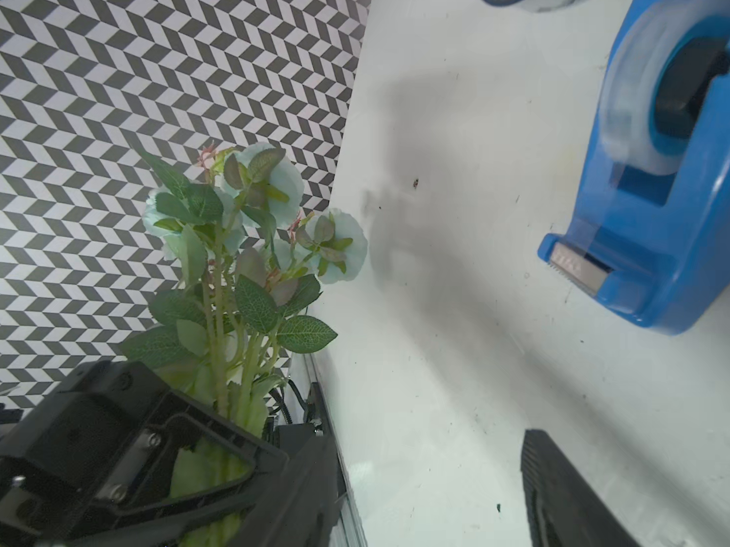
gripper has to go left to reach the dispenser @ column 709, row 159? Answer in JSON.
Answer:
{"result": false}
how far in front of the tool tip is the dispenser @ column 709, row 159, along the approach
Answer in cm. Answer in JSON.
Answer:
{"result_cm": 3.5}
